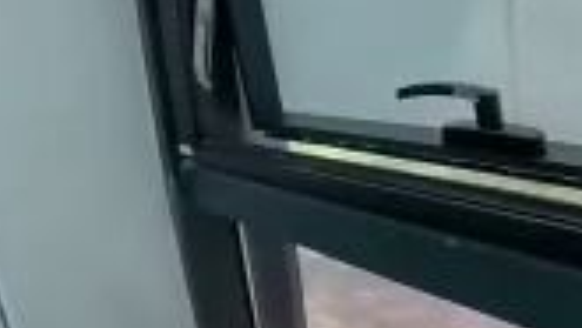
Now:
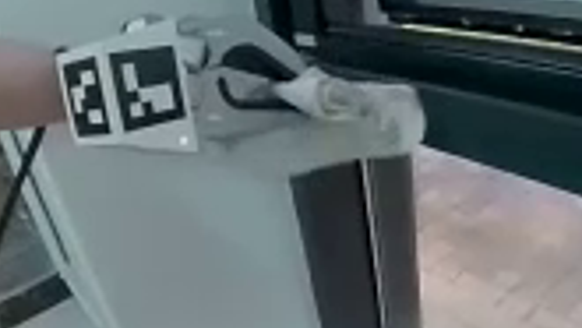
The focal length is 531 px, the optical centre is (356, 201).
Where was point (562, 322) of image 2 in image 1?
out of view
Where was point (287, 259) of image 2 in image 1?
[179, 327]
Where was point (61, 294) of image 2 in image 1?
out of view
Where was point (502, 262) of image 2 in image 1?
out of view
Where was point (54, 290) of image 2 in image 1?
out of view
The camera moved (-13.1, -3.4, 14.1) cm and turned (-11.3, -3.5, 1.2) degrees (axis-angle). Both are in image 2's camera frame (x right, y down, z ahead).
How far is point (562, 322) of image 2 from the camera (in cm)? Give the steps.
Match in image 1: out of view, so can't triangulate
Depth ≈ 141.0 cm
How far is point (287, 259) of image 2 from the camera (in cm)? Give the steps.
Match in image 1: (179, 327)
Lens distortion: too large to triangulate
Depth ≈ 68.1 cm
